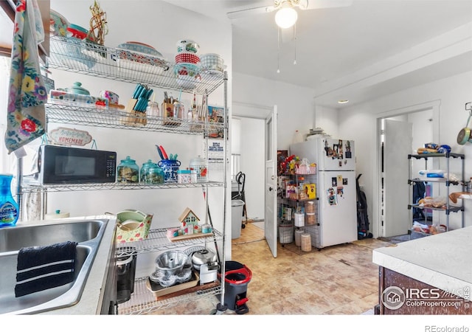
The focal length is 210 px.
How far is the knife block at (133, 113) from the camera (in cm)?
152.6
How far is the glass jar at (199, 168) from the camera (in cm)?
174.6
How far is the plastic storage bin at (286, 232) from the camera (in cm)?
343.4
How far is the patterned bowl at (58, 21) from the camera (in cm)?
124.2
